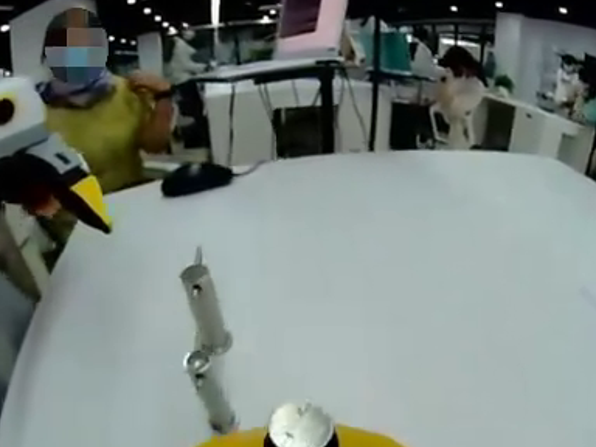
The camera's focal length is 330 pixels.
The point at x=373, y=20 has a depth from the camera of 157.9 centimetres.
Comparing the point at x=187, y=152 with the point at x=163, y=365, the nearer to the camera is the point at x=163, y=365.
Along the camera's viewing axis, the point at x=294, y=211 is 39.7 centimetres out.
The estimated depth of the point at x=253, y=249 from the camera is 32.8 centimetres.
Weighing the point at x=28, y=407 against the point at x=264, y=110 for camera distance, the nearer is the point at x=28, y=407.
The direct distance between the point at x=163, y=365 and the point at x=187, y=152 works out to 317.9 centimetres.
